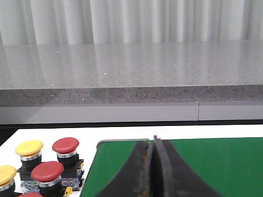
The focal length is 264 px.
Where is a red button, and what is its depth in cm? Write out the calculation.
Position in the image: (65, 145)
Edge pixels: (52, 146), (77, 146)
Apparent size = 77 - 52 = 25 px
True size ≈ 3.6 cm
Distance = focal length × true size / apparent size = 264 × 3.6 / 25 = 38.0 cm
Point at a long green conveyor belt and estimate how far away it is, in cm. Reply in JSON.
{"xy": [238, 172], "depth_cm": 32.6}
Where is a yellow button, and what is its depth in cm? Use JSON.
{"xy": [29, 148], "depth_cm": 38.5}
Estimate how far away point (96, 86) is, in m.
0.572
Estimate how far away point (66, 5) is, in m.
1.066
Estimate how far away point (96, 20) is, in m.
1.071
